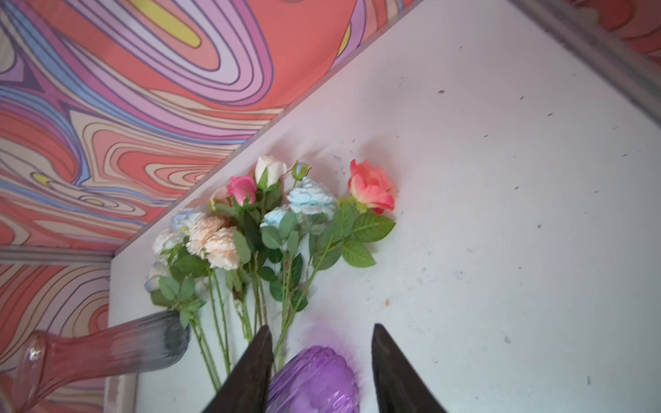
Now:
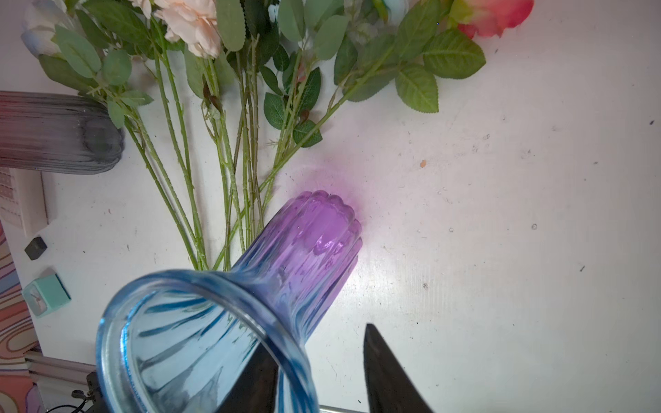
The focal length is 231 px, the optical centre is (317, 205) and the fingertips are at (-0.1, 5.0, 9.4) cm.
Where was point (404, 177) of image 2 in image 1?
[378, 317]
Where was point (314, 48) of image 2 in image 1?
[287, 248]
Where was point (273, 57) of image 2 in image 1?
[268, 257]
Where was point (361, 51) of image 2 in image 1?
[319, 239]
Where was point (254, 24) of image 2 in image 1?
[254, 246]
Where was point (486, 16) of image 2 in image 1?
[375, 205]
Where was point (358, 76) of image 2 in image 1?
[319, 254]
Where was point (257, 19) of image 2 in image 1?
[255, 243]
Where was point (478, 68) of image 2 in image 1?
[391, 229]
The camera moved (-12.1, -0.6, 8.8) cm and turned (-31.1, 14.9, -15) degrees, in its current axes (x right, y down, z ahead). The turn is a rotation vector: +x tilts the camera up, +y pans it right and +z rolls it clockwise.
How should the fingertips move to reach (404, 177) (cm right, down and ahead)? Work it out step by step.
Same point in image 1: (378, 317)
Lens distortion: small
With the camera's turn undone = (378, 317) rotated by (31.1, -14.9, 15) degrees = (301, 186)
Parallax in x = 301 - 404 = -103 px
Pixels from centre = 301 - 317 = -16 px
Depth = (focal length * move right - pixels from centre * move ahead) / parallax = (231 * (-12.1) - (-16) * 8.8) / (-103) = (-2795.1 - (-140.8)) / (-103) = -2654.3 / (-103) = 25.8 cm
Right of the camera ≈ 9.8 cm
Down from the camera ≈ -3.0 cm
From the fingertips = (right, down, depth) - fingertips = (9.8, -3.0, 25.8) - (-0.1, 5.0, 9.4) = (9.9, -8.0, 16.4) cm
Is that point where the fingertips would close? no
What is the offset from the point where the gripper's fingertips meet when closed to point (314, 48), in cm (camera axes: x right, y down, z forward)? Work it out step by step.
Same point in image 1: (287, 248)
Lens distortion: small
With the camera's turn undone = (287, 248) rotated by (31.1, -14.9, 15) degrees = (224, 97)
Parallax in x = 224 - 314 = -90 px
Pixels from centre = 224 - 317 = -93 px
Depth = (focal length * move right - pixels from centre * move ahead) / parallax = (231 * (-12.1) - (-93) * 8.8) / (-90) = (-2795.1 - (-818.4)) / (-90) = -1976.7 / (-90) = 22.0 cm
Right of the camera ≈ -0.3 cm
Down from the camera ≈ -14.1 cm
From the fingertips = (right, down, depth) - fingertips = (-0.3, -14.1, 22.0) - (-0.1, 5.0, 9.4) = (-0.2, -19.1, 12.6) cm
Is that point where the fingertips would close? no
